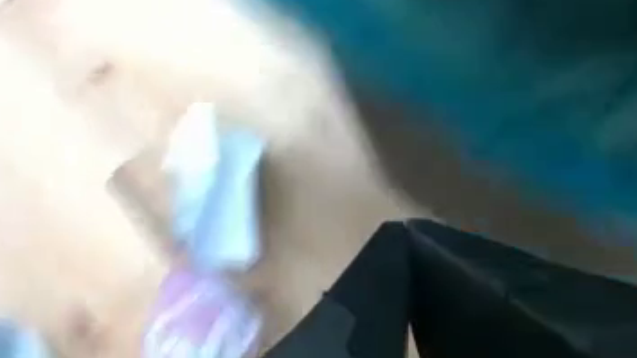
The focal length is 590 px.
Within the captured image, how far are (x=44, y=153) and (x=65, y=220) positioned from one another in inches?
1.72

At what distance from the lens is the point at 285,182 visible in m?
0.298

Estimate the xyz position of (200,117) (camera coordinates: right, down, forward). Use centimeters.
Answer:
(-6.4, -3.4, 32.0)

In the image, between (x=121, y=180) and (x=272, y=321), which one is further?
(x=121, y=180)

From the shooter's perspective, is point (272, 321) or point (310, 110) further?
point (310, 110)

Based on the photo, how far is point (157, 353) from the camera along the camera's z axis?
0.891 ft

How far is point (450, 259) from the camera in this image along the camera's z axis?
81 millimetres

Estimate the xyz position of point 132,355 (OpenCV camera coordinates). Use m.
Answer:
(-0.085, 0.080, 0.276)

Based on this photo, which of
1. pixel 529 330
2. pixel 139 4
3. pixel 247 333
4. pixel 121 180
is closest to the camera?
pixel 529 330

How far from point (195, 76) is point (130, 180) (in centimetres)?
6.9

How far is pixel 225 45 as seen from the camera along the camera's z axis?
33.6 cm

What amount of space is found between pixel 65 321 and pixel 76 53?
0.515ft

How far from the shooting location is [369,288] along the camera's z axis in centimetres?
7.6

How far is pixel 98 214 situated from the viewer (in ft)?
1.003

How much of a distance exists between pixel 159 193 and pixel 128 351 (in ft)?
0.255

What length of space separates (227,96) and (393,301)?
0.266m

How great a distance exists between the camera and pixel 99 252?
29.7 centimetres

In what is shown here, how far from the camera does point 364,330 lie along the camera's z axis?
0.062 meters

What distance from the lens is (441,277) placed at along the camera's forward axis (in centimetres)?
8.3

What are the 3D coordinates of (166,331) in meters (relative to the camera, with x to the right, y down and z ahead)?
(-0.069, 0.070, 0.275)

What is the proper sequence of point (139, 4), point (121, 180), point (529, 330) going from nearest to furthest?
point (529, 330) → point (121, 180) → point (139, 4)
